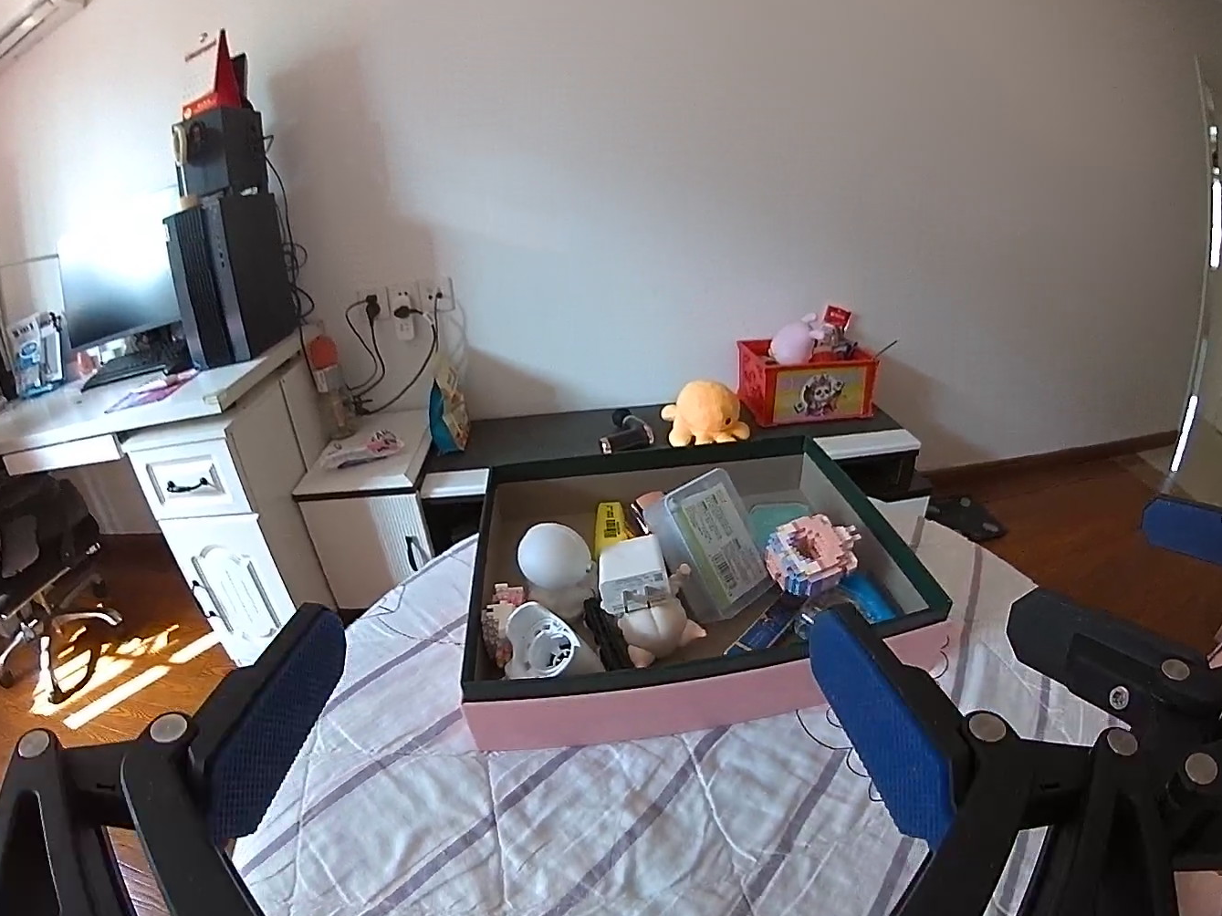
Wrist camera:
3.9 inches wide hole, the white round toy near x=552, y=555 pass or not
yes

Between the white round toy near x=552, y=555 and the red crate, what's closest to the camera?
white round toy

